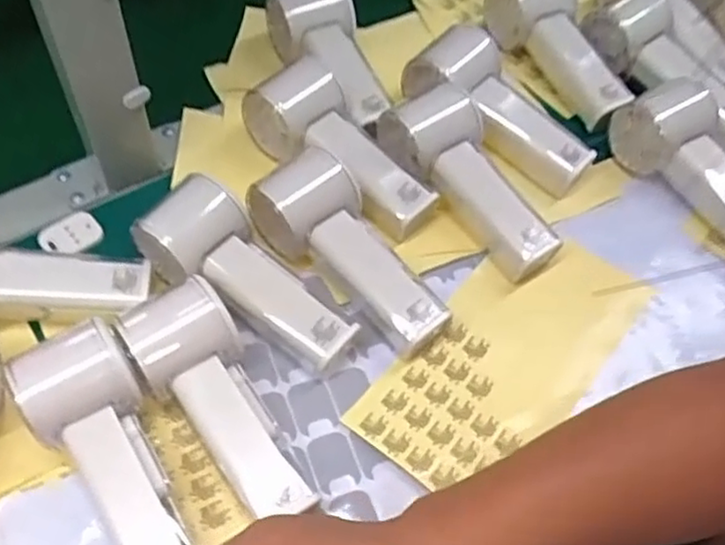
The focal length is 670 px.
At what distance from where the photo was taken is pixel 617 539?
326 mm

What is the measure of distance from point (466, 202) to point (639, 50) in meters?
0.23

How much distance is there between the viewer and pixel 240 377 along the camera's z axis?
1.224 ft

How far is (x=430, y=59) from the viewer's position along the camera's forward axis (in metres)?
0.51

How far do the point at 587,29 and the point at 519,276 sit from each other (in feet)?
0.83

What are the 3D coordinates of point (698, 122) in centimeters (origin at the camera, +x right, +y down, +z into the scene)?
(25.4, -11.2, 53.0)

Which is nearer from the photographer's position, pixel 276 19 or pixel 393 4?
pixel 276 19

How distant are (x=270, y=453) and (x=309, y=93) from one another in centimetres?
27.0

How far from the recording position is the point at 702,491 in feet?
1.08

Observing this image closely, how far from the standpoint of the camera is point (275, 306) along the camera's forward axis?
40.6 centimetres

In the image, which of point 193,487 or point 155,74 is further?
point 155,74

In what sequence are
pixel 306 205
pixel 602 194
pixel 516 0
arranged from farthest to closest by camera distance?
pixel 516 0
pixel 602 194
pixel 306 205

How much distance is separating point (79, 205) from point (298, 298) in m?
0.18

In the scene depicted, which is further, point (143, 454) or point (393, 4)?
point (393, 4)

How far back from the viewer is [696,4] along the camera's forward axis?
0.63 meters

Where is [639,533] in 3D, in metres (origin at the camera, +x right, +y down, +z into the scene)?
(0.138, 0.131, 0.330)

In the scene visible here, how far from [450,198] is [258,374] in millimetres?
182

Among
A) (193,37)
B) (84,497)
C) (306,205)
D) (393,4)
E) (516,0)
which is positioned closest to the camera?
(84,497)

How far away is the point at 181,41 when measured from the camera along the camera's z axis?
1.03 meters

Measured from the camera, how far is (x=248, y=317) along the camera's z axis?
16.17 inches

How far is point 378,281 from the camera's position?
0.42m

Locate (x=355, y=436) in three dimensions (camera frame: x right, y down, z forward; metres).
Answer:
(-0.005, 0.097, 0.388)

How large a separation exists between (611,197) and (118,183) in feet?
1.19
